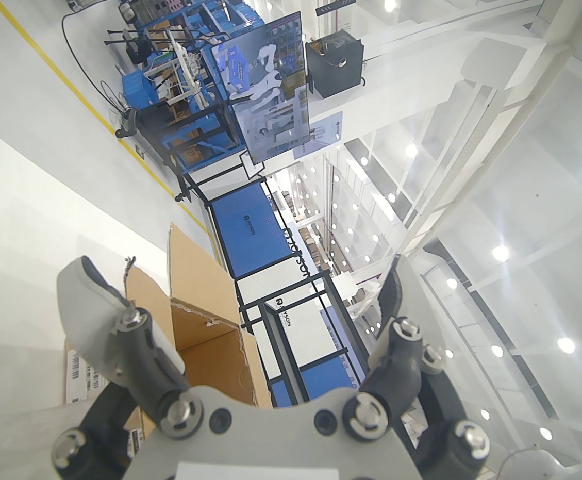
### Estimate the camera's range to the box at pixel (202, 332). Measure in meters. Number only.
0.497

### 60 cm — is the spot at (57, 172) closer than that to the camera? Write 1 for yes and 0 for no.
0

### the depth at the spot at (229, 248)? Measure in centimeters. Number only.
379.7

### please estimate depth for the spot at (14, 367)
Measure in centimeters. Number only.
21.9

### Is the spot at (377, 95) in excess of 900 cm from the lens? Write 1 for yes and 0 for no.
0

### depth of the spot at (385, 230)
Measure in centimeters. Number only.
816.6

